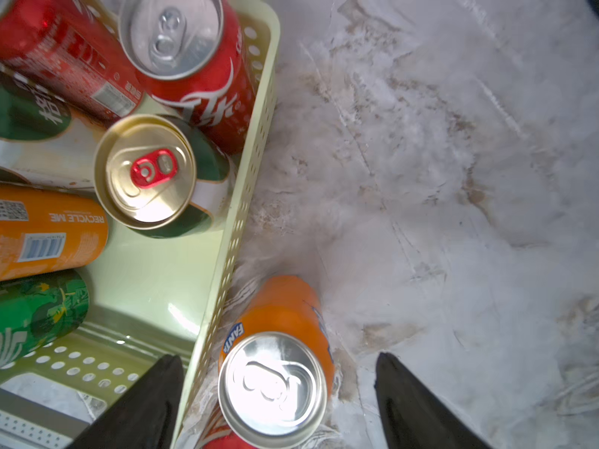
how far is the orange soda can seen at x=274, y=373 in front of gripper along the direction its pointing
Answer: It's 0.018 metres.
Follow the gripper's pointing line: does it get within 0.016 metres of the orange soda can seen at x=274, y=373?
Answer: Nope.
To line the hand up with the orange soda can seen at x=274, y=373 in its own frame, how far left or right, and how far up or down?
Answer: Move the gripper 0.003 metres left and 0.030 metres down.
